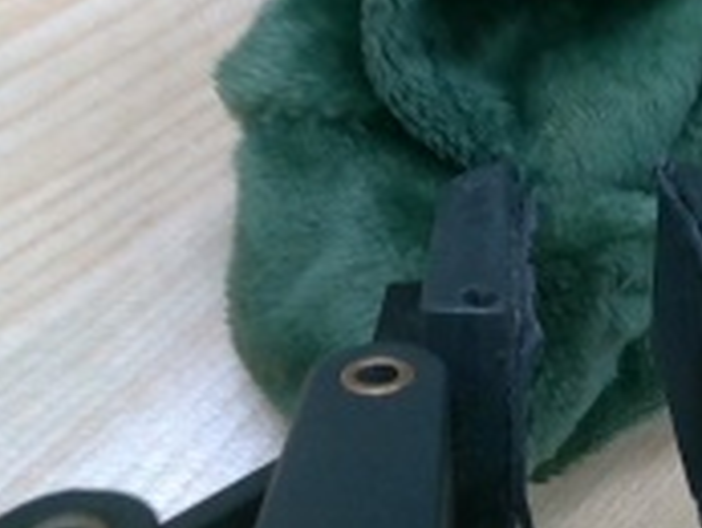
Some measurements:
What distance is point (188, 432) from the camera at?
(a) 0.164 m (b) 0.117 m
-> (a) 0.164 m
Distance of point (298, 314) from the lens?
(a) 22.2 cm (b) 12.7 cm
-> (b) 12.7 cm
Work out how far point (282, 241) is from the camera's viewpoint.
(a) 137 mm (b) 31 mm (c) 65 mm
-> (a) 137 mm
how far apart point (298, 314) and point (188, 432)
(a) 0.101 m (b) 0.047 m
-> (b) 0.047 m
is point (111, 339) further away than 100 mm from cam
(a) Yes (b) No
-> (a) Yes
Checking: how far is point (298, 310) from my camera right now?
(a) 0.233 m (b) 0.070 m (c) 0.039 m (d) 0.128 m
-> (d) 0.128 m
